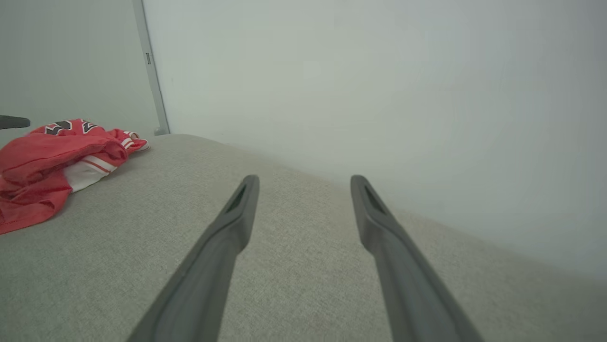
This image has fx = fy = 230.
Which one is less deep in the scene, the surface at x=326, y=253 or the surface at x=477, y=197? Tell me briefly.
Pretty sure it's the surface at x=326, y=253.

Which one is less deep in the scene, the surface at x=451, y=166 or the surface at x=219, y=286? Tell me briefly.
Pretty sure it's the surface at x=219, y=286.

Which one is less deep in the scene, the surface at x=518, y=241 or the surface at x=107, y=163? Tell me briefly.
Pretty sure it's the surface at x=107, y=163.

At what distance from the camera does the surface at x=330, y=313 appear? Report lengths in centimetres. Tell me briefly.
It's roughly 18.9 centimetres from the lens.

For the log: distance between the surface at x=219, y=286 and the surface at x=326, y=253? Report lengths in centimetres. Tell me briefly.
Looks like 19.3 centimetres.

